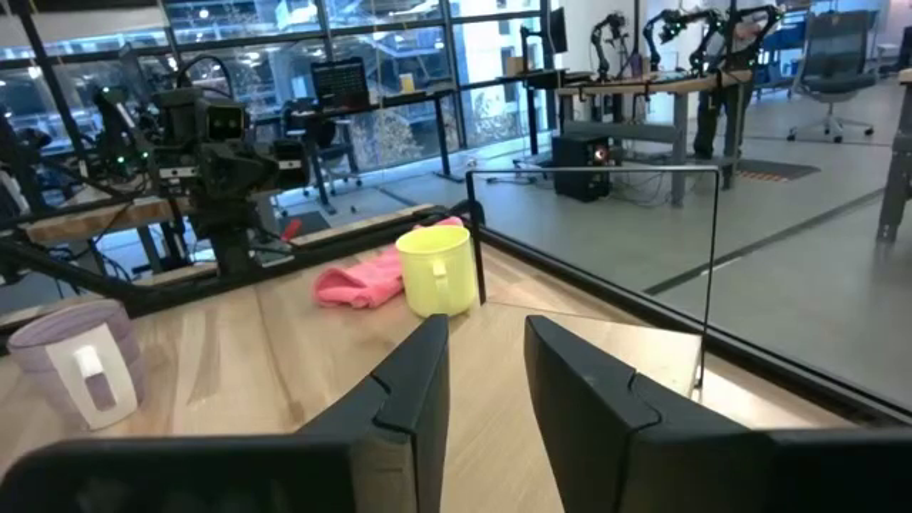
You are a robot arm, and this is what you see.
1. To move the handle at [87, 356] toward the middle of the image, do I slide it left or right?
right
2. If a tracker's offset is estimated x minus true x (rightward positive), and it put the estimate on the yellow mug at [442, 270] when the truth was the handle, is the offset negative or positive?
positive
